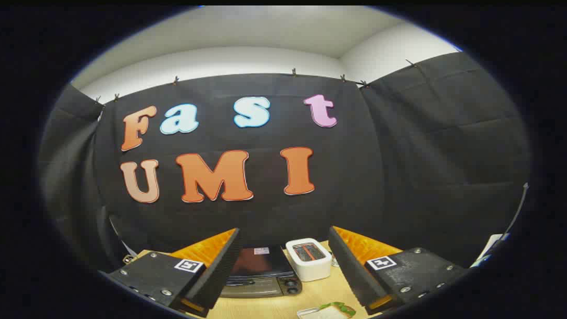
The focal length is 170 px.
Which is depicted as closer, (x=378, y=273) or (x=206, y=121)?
(x=378, y=273)

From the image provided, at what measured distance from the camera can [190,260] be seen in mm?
71

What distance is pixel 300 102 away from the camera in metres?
0.967

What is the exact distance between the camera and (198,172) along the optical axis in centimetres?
81.2

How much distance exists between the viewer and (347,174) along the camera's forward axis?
3.135 ft

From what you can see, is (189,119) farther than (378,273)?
Yes

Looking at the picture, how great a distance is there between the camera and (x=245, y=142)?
876mm

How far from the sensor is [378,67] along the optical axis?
1.237 metres

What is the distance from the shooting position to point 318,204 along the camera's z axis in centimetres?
90.1

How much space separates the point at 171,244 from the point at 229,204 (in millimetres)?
503

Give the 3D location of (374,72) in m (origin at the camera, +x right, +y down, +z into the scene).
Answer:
(0.887, -1.012, 1.301)

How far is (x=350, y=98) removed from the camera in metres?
1.050

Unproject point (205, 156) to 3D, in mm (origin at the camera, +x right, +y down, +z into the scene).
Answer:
(-407, -21, 829)

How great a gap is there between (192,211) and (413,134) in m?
1.364

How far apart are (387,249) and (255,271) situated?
47.9cm

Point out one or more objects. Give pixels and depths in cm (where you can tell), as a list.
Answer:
- sandwich [329,313]
- table [265,309]
- toaster oven [262,276]: 38.1 cm
- white toaster [308,258]: 47.2 cm

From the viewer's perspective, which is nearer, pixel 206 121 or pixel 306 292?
pixel 306 292

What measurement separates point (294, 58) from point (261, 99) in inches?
38.06
